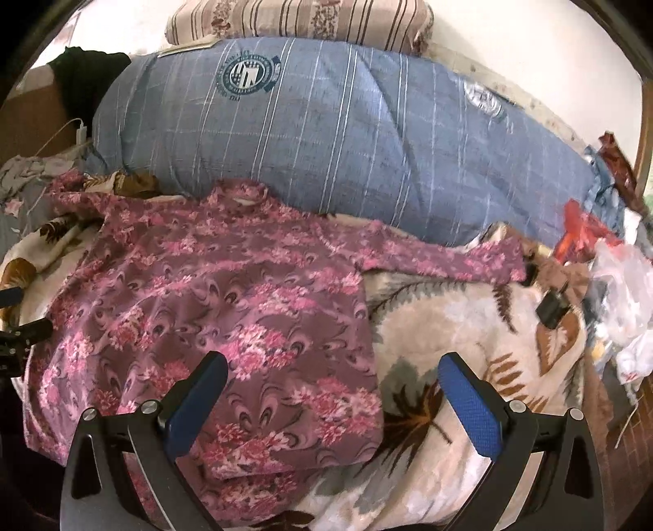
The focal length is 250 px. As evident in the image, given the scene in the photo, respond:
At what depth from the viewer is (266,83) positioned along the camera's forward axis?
1.271 ft

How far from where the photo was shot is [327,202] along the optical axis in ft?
1.54

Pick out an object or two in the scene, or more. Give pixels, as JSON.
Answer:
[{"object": "striped pillow", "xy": [302, 20]}]

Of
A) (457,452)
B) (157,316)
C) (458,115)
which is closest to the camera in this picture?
(457,452)

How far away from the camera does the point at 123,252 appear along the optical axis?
0.938 ft

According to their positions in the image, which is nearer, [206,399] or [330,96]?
[206,399]

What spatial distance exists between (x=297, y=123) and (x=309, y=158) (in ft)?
0.25

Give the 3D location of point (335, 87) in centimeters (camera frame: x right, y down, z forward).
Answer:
(1.3, -38.0, 39.4)

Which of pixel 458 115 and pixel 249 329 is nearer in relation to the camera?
pixel 249 329

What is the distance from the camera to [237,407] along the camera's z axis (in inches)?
6.65

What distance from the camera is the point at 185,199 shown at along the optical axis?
44.0 cm

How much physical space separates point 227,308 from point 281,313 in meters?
0.06

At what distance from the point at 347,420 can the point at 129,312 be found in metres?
0.23

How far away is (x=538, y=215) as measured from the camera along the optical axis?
443 mm

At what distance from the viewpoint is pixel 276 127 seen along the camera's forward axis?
1.358ft

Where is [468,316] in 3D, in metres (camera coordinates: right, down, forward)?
(0.186, 0.050, 0.296)

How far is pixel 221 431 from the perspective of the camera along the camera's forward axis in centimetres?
14.7

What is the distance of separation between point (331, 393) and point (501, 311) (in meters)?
0.31
